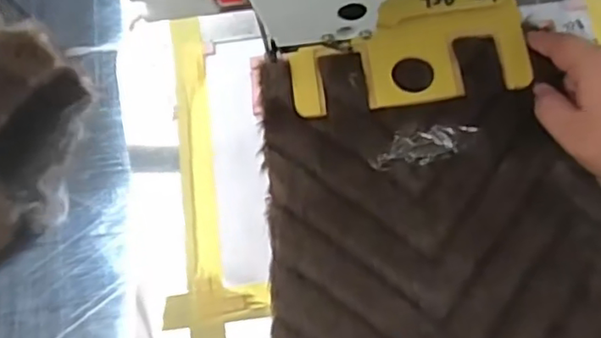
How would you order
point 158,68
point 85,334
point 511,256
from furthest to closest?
point 158,68 → point 85,334 → point 511,256

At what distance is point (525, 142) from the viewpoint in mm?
405

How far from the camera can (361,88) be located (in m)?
0.441

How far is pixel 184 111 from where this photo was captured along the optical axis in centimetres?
46.6

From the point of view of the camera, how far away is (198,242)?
0.428 metres

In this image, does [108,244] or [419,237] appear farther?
[108,244]

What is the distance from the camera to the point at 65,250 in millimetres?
442

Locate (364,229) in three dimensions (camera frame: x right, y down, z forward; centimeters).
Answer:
(4.6, 4.2, 40.1)

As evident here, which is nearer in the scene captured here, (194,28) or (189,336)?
(189,336)

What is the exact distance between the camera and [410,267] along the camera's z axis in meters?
0.389

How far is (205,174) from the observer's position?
0.445 metres

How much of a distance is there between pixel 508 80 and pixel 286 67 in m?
0.170

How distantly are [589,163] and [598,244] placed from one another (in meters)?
0.058

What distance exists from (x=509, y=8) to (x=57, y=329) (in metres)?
0.407

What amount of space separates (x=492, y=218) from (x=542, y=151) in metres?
0.066

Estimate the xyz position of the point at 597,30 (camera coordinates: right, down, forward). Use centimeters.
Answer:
(24.3, -11.5, 45.1)

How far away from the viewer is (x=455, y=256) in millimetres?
386

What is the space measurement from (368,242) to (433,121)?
10.7 centimetres

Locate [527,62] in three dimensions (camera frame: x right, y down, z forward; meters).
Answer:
(0.175, -0.083, 0.432)

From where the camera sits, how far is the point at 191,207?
438mm

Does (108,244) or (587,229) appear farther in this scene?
(108,244)

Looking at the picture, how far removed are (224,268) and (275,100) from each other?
130mm

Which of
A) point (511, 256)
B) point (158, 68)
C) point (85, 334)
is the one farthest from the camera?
point (158, 68)
